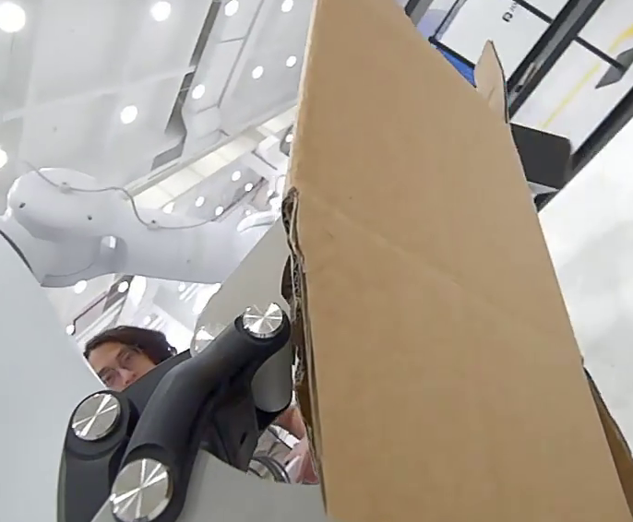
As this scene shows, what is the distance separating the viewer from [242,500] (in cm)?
6.4

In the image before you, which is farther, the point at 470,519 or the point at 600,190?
the point at 600,190

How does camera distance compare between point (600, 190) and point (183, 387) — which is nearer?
point (183, 387)

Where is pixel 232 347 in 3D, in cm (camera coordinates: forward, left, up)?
(8.4, 1.7, -1.5)

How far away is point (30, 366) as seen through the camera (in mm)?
363

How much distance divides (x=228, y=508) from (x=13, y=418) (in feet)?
1.18

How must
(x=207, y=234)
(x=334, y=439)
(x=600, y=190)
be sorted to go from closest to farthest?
(x=334, y=439) → (x=600, y=190) → (x=207, y=234)

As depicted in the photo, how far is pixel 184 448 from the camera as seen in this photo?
0.07m

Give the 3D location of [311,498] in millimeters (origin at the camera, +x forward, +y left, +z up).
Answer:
(63, 1, -31)

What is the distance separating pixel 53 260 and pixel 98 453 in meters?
0.51

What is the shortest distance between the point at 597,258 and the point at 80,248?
1.832ft

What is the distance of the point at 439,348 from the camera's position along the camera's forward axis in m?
0.07

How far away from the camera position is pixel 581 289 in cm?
41.6

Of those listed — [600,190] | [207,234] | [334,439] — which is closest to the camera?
[334,439]

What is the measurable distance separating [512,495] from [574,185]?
1.888ft

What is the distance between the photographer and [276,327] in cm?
8.6

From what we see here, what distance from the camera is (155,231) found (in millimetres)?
560

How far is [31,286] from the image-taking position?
0.39 m

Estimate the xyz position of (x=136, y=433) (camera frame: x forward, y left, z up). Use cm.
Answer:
(7.2, 2.8, -2.6)

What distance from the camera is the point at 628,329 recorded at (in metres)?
0.33

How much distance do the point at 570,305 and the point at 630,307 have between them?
0.259 ft
